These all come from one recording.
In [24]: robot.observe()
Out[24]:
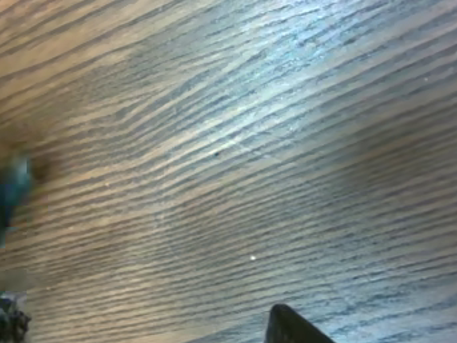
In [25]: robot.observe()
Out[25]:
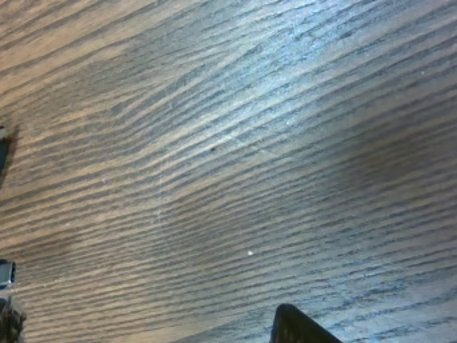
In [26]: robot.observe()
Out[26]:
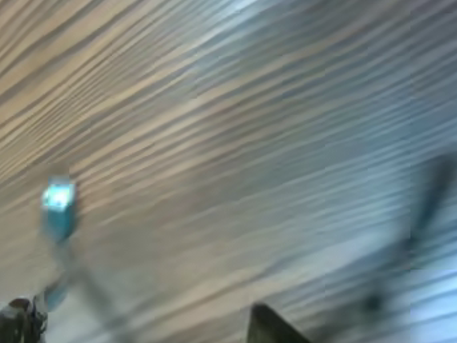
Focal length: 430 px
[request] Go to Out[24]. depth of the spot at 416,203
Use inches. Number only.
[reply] 5.8
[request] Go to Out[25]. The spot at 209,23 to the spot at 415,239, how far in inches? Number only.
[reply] 3.8
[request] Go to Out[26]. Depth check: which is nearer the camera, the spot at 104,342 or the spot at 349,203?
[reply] spot at 349,203
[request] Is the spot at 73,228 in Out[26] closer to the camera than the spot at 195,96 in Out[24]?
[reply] No.
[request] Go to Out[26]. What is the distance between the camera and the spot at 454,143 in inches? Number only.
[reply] 5.8
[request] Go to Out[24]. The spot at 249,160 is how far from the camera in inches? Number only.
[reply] 6.2
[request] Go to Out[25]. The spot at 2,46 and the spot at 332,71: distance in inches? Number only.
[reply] 5.2
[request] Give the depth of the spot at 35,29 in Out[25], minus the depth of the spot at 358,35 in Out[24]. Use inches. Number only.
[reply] 0.9
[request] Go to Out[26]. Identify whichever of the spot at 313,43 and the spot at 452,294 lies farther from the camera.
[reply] spot at 452,294
